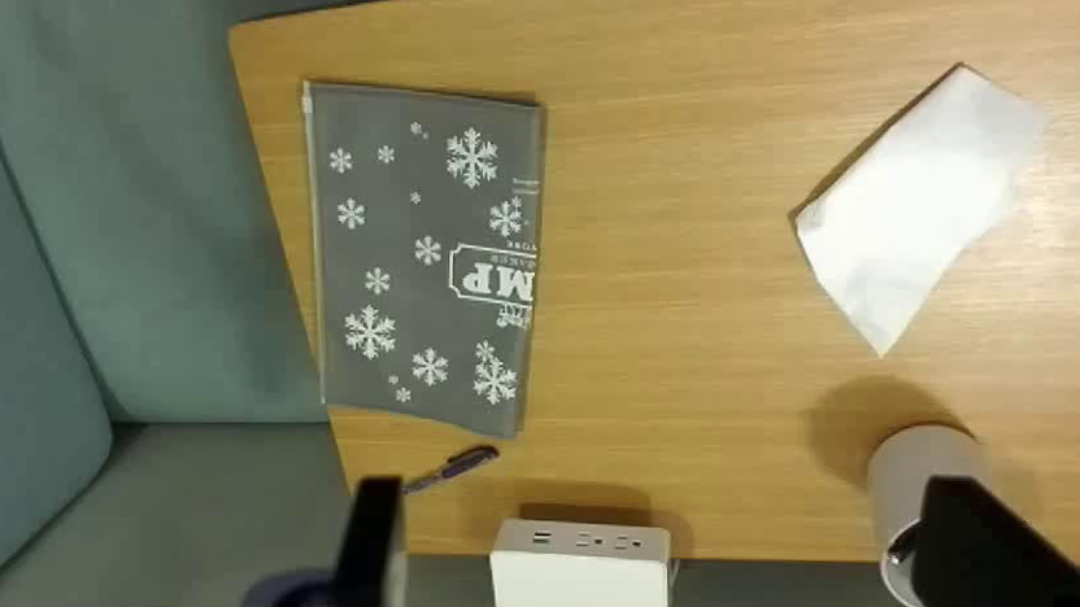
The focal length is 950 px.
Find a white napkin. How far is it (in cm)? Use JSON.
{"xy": [919, 197], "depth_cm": 63.6}
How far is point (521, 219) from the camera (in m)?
0.68
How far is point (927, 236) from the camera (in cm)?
64.8
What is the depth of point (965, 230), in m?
0.64
